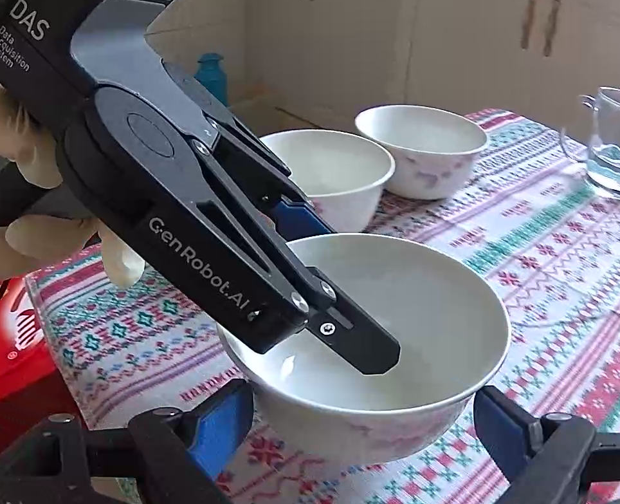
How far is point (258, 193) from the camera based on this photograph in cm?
22.4

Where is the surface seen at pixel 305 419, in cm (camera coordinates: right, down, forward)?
(-0.2, 4.4, 12.2)

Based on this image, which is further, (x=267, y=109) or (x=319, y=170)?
(x=267, y=109)

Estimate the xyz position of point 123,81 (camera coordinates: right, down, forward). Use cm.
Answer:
(-5.6, -5.0, 12.8)

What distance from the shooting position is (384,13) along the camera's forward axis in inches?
49.00

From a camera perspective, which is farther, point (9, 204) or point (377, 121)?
point (377, 121)

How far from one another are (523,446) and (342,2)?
149.7 centimetres

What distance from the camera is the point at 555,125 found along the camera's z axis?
0.977m

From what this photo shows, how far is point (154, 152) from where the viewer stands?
113 millimetres

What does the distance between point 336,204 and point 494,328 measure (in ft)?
0.501

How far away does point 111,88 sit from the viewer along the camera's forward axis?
0.120m

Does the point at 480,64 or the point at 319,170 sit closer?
the point at 319,170

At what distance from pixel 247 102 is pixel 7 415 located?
4.995ft

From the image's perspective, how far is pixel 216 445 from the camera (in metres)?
0.109

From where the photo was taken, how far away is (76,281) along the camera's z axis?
29.9cm

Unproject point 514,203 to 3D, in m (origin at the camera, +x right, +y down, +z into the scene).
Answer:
(0.175, -0.043, 0.384)

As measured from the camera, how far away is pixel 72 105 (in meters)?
0.113

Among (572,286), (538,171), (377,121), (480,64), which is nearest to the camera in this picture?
(572,286)

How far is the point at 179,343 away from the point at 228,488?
9.4 cm

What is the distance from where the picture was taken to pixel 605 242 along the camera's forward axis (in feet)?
1.119

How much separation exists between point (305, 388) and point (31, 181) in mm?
117

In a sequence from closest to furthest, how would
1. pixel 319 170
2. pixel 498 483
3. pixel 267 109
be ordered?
1. pixel 498 483
2. pixel 319 170
3. pixel 267 109

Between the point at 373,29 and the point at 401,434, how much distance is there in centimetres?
138.4
